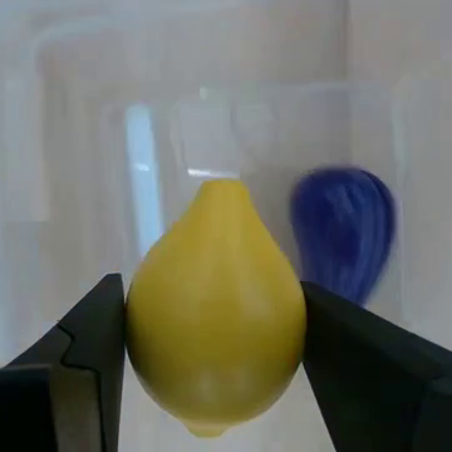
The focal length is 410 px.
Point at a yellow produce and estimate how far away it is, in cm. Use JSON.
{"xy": [216, 301], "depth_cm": 8.2}
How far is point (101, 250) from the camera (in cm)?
19.1
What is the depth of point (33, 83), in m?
0.190
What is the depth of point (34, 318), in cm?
20.3
